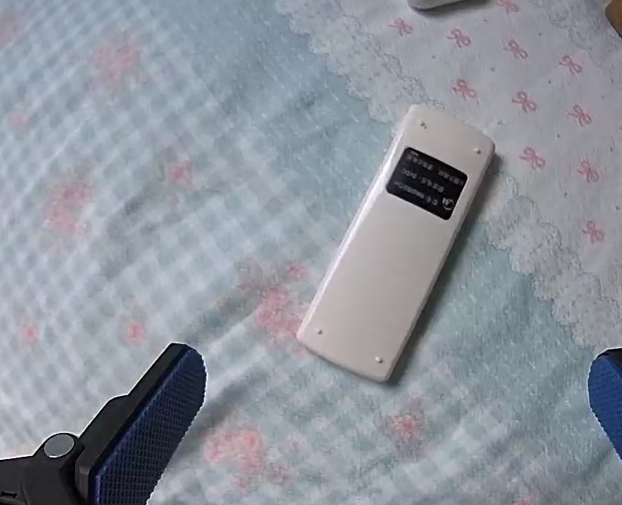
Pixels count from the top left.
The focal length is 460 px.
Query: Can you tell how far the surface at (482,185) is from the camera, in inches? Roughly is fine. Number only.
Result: 10
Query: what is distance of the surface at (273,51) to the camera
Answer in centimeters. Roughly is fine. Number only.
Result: 29
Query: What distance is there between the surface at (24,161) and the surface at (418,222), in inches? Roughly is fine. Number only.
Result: 12
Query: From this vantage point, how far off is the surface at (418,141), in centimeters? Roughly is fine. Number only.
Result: 26
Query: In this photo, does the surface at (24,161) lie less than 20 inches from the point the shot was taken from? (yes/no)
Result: Yes
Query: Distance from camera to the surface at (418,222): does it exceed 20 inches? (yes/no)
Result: No
